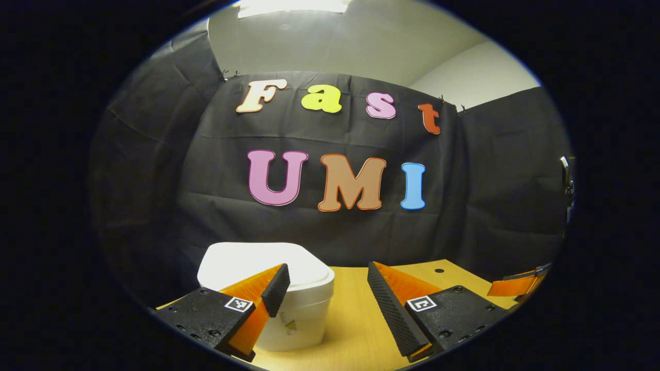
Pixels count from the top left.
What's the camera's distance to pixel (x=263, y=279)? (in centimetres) 10.5 cm
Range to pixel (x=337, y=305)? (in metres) 0.389 m
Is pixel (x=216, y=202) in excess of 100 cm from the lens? No
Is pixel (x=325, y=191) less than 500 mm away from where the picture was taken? No
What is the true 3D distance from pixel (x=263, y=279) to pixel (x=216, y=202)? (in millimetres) 763 mm
